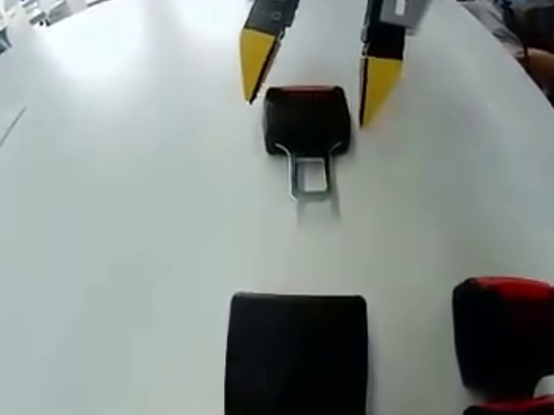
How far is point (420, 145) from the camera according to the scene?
0.199 m

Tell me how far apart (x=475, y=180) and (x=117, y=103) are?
267 millimetres

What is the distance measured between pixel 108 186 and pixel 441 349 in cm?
20.5

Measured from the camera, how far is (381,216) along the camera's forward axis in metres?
0.167

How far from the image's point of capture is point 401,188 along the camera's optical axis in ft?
0.584

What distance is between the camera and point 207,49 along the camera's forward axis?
0.925ft

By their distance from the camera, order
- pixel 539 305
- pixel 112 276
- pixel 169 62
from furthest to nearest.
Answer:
pixel 169 62 > pixel 112 276 > pixel 539 305

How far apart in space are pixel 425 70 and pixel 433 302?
21.2cm

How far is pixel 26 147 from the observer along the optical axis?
231 mm

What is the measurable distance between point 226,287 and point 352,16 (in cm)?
32.7

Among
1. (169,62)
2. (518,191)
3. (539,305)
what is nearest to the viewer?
(539,305)

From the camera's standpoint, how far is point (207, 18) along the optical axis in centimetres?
33.4

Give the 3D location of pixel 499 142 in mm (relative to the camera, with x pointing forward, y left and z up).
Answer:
(205, -161, 57)

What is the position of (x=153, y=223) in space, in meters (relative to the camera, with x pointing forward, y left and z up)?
(0.171, 0.066, -0.006)

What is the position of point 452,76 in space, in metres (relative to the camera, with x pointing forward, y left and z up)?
(0.254, -0.151, 0.126)

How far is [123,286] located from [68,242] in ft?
0.177

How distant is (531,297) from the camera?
107mm

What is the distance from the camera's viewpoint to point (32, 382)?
4.76 inches

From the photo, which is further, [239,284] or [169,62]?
[169,62]

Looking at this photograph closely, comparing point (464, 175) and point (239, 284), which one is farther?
point (464, 175)

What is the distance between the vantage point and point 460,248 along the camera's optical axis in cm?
15.5

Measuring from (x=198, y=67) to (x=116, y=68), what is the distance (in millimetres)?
95
